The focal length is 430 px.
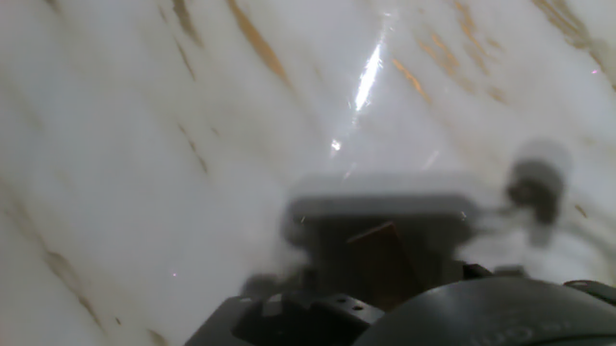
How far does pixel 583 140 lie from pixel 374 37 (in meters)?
0.113

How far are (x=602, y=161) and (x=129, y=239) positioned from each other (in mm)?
241

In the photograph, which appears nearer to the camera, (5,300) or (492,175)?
(492,175)

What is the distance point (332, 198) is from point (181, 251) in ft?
0.276

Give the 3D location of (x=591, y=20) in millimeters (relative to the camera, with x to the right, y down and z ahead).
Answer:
(132, -74, 208)

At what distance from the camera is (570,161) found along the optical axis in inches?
8.37

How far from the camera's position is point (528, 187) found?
21.5cm

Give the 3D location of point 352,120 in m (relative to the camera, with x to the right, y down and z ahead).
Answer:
(0.019, -0.027, 0.218)

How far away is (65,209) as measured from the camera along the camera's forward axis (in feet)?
0.760

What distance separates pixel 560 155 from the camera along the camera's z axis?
0.213m

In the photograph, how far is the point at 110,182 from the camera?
229 millimetres

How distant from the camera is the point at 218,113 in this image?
0.731 feet

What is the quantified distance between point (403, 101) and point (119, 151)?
0.148 meters

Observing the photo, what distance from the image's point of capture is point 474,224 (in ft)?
0.713

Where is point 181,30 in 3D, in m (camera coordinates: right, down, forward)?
(-0.067, -0.073, 0.222)

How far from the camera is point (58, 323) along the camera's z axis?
23.6 cm

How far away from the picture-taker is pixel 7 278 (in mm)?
236

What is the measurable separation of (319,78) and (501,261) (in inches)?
5.09

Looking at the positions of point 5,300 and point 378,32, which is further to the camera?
point 5,300
